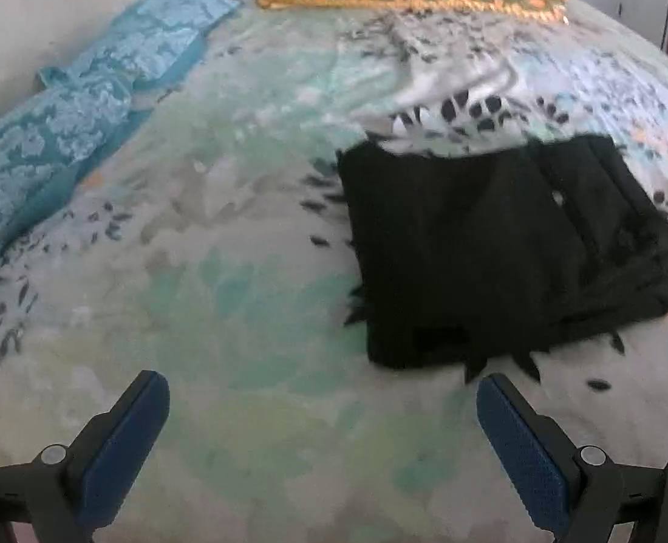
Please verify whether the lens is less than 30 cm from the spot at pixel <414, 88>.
No
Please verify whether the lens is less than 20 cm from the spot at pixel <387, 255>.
No
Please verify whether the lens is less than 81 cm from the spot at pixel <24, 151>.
Yes
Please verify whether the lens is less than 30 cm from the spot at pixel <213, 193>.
No
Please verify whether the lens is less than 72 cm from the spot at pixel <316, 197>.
Yes
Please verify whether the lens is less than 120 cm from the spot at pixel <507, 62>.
Yes
